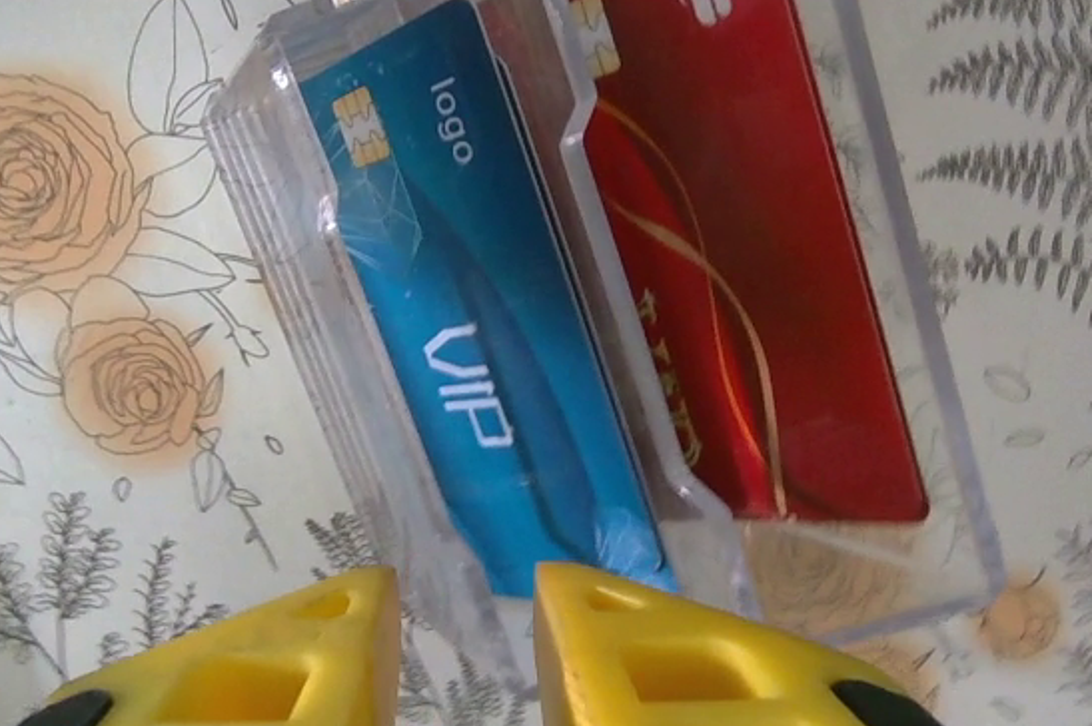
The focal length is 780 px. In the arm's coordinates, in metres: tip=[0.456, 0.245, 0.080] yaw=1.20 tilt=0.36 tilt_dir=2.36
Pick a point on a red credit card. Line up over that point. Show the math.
Red credit card: at (743, 226)
Where the gripper would land: (435, 504)
Gap right in the image: about 0.040 m
Gap up in the image: about 0.043 m
Image right, in the arm's axes = (cos(yaw), sin(yaw)) = (cos(1.20), sin(1.20)) = (0.362, 0.932)
Image up, in the arm's axes = (-sin(yaw), cos(yaw)) = (-0.932, 0.362)
Move = gap right * image right + gap up * image up = 0.040 * (0.362, 0.932) + 0.043 * (-0.932, 0.362) = (-0.026, 0.053) m
Target = tip + move = (0.456, 0.245) + (-0.026, 0.053) = (0.430, 0.298) m
Distance to move = sqrt((-0.026)^2 + 0.053^2) = 0.059 m
Lined up already (within 0.02 m)? 0.059 >= 0.02, so no
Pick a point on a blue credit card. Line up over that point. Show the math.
Blue credit card: at (474, 306)
Where the gripper would land: (435, 504)
Gap right in the image: about 0.004 m
Gap up in the image: about 0.033 m
Image right, in the arm's axes = (cos(yaw), sin(yaw)) = (cos(1.20), sin(1.20)) = (0.362, 0.932)
Image up, in the arm's axes = (-sin(yaw), cos(yaw)) = (-0.932, 0.362)
Move = gap right * image right + gap up * image up = 0.004 * (0.362, 0.932) + 0.033 * (-0.932, 0.362) = (-0.029, 0.016) m
Target = tip + move = (0.456, 0.245) + (-0.029, 0.016) = (0.427, 0.261) m
Distance to move = sqrt((-0.029)^2 + 0.016^2) = 0.033 m
Lined up already (within 0.02 m)? 0.033 >= 0.02, so no
